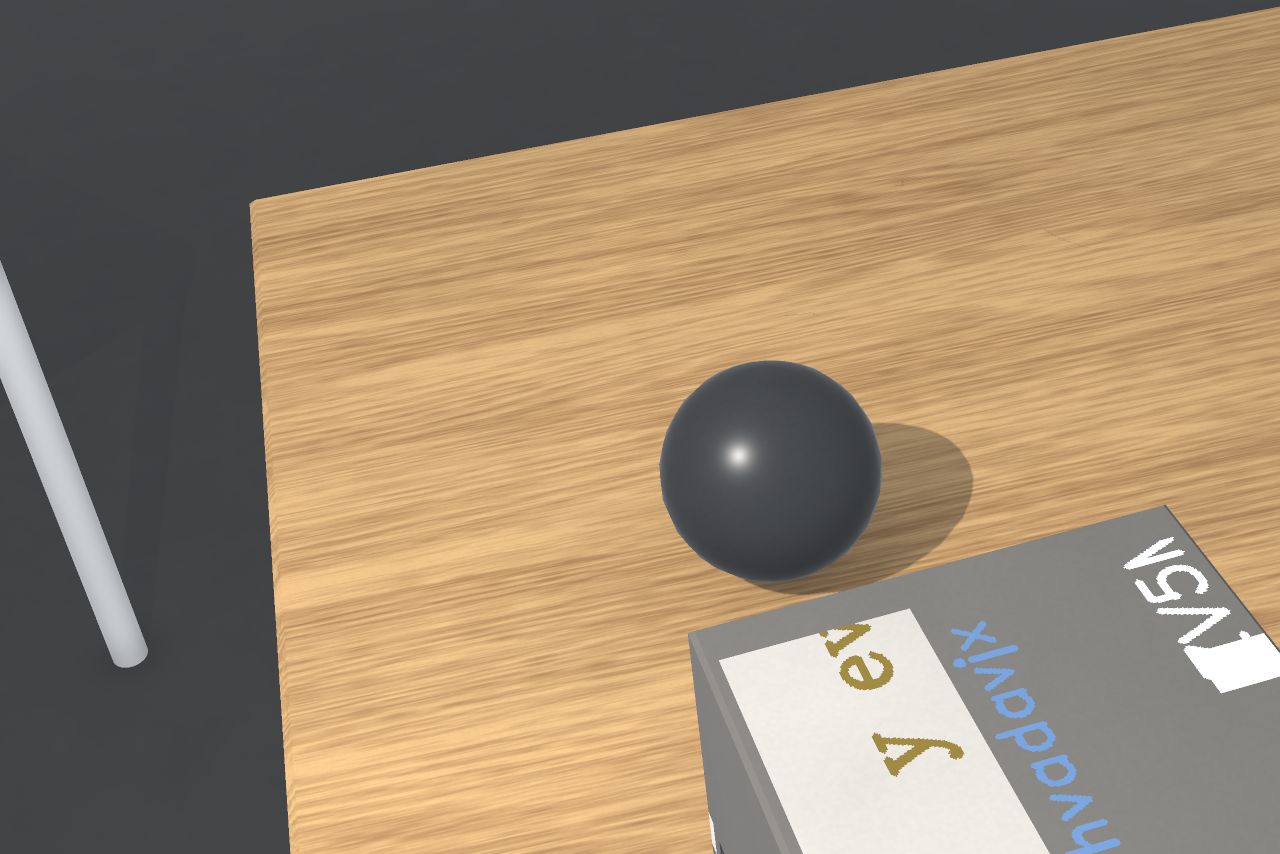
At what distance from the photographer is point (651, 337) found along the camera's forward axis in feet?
1.407

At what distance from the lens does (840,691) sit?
9.28 inches

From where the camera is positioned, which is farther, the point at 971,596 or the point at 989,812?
the point at 971,596

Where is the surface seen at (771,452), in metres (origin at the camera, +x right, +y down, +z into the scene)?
(0.024, 0.005, 0.333)

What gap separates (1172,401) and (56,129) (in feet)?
6.530

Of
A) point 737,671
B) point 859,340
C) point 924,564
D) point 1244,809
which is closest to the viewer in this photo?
point 1244,809

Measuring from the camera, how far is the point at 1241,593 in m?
0.346

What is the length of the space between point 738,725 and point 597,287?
0.227 metres

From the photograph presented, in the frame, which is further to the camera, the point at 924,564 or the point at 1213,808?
the point at 924,564

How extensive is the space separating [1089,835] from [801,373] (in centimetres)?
14.5

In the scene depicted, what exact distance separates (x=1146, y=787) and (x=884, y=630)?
0.133ft

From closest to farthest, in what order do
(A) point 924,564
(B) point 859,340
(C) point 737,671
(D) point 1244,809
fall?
(D) point 1244,809 → (C) point 737,671 → (A) point 924,564 → (B) point 859,340

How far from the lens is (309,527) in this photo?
38.8cm

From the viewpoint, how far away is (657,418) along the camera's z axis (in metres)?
0.405

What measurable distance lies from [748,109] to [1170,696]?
306mm

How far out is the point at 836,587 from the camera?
35.8 centimetres

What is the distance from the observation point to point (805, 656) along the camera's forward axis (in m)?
0.241

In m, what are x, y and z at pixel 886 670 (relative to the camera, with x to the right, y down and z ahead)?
(0.032, 0.032, 0.238)

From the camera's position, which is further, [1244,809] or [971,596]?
[971,596]

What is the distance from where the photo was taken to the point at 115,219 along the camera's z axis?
6.563ft

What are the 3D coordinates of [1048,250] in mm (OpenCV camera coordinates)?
(98, -42, 440)

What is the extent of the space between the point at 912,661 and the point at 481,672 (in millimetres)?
130

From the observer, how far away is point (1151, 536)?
25.2 cm
